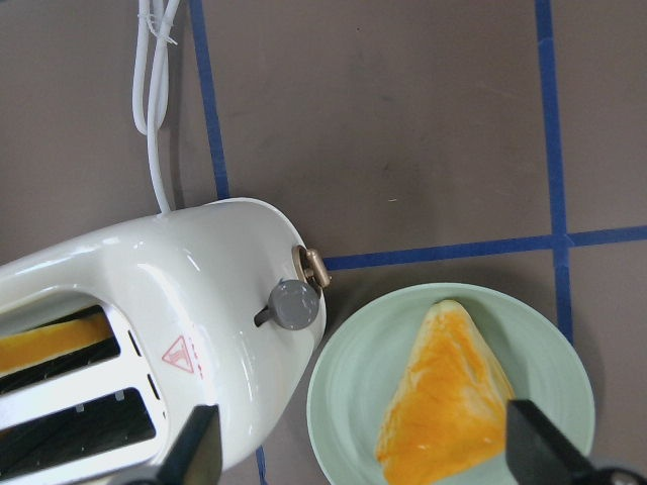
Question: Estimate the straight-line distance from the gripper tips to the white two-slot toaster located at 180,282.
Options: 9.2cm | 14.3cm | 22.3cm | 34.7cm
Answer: 9.2cm

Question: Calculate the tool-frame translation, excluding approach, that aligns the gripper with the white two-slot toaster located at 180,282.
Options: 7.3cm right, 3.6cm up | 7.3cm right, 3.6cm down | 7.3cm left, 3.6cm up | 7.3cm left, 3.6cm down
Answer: 7.3cm left, 3.6cm up

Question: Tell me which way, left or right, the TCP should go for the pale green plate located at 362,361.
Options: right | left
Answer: right

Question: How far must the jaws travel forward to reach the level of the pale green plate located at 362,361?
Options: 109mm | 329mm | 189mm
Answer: 189mm

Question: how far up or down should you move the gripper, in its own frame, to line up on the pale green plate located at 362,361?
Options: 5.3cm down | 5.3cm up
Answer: 5.3cm down

